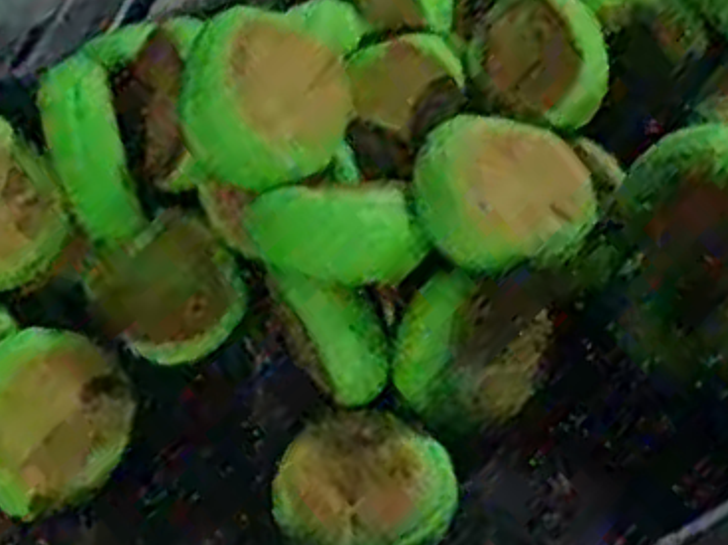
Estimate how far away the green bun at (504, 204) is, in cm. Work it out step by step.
Edge pixels: (411, 194), (597, 195)
True size ≈ 9.0 cm
Size in pixels = sqrt((597 - 411)^2 + (195 - 194)^2) = 186 px
Focal length ≈ 1220 px
Distance from the camera = focal length * true size / size in pixels = 1220 * 9.0 / 186 = 59.0 cm
